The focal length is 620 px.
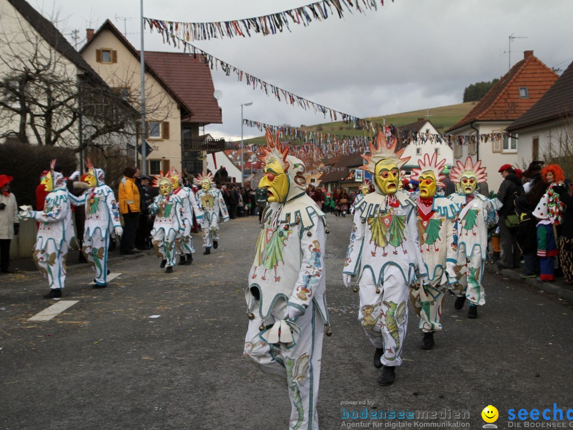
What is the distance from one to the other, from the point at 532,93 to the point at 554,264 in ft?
115

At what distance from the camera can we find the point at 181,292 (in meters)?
10.7

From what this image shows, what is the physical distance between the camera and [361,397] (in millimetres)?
5364

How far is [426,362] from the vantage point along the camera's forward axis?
21.1 ft

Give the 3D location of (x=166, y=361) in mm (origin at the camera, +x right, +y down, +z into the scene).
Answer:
(-1249, 1523, 6512)

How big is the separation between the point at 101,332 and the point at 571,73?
99.4 feet

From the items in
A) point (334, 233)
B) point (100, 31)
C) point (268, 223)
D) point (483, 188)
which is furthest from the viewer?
point (100, 31)

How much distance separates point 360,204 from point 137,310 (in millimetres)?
4444

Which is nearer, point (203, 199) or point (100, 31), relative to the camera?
point (203, 199)

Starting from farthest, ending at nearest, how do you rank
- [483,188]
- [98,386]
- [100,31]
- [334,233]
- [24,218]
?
[100,31]
[334,233]
[483,188]
[24,218]
[98,386]

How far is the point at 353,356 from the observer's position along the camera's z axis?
664 centimetres

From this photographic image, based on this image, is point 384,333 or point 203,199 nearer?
point 384,333

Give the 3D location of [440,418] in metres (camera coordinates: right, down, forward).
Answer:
(1.21, 1.59, 4.88)

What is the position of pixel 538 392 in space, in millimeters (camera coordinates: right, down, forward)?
(2206, 1552, 5437)

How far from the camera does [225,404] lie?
520 centimetres

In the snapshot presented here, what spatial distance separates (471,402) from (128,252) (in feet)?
42.7

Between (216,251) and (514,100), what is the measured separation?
32.2m

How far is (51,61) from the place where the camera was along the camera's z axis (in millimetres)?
17576

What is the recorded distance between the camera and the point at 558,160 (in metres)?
17.0

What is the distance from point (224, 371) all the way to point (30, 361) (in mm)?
2190

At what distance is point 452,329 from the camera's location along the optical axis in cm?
794

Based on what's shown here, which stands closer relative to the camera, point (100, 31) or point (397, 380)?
point (397, 380)

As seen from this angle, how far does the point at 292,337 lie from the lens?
4.05 meters
